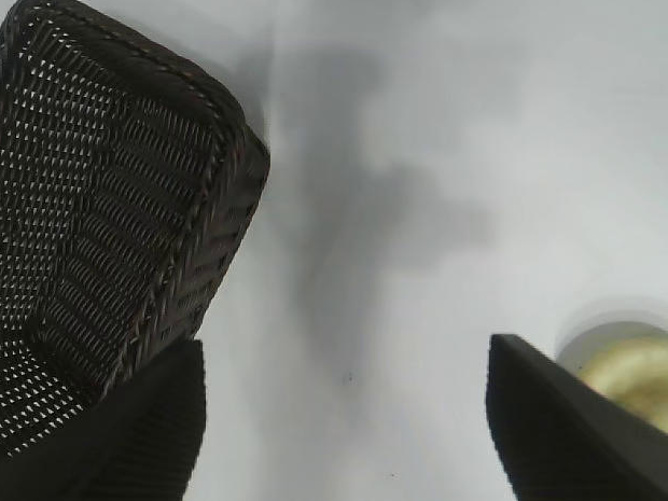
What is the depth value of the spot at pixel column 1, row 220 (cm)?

roughly 35 cm

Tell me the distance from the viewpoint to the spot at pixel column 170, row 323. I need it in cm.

roughly 27 cm

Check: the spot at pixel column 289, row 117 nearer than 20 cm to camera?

no

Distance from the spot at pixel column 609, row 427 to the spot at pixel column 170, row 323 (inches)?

roughly 9 in

